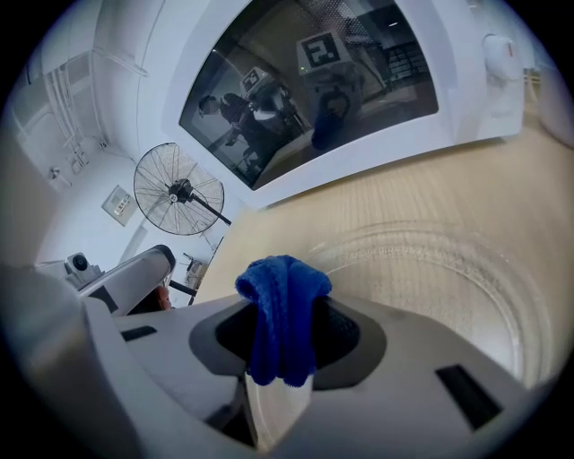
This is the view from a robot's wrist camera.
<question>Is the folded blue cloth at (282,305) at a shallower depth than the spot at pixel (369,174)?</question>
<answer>Yes</answer>
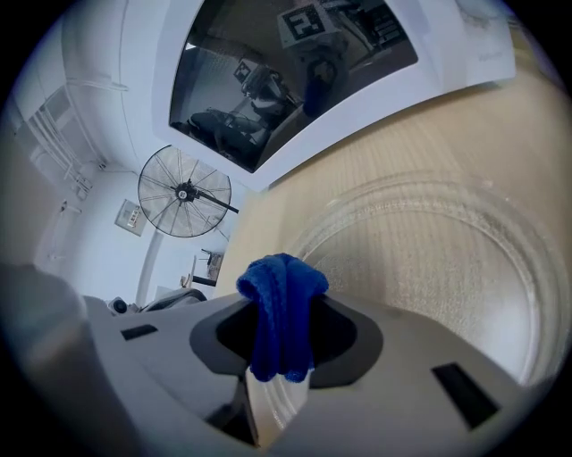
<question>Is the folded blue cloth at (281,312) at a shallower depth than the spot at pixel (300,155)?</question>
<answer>Yes</answer>
